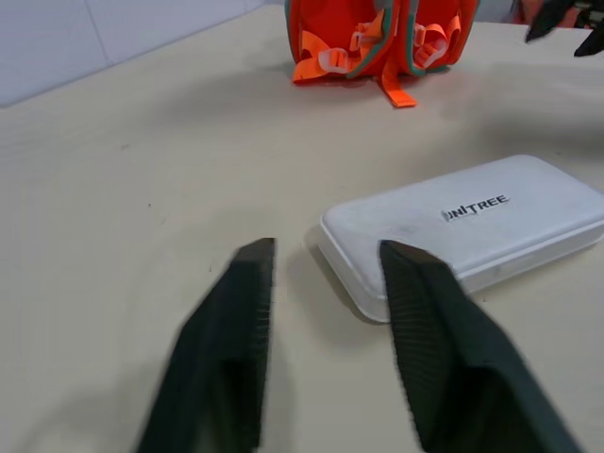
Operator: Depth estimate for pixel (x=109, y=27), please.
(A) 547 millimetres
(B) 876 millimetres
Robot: (A) 547 millimetres
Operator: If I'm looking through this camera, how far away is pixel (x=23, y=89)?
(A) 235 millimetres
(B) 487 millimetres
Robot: (B) 487 millimetres
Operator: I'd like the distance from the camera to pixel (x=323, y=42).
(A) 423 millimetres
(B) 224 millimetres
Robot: (A) 423 millimetres
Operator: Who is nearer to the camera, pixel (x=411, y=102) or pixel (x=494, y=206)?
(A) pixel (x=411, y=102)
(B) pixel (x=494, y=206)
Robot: (B) pixel (x=494, y=206)
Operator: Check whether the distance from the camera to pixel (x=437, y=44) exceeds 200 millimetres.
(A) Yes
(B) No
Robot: (A) Yes
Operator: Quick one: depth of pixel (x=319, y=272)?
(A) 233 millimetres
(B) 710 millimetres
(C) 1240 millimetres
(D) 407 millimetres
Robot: (A) 233 millimetres
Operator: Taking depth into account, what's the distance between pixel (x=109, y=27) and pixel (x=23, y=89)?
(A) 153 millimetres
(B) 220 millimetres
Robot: (A) 153 millimetres
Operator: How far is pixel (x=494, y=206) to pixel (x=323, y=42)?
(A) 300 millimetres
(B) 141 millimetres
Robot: (A) 300 millimetres
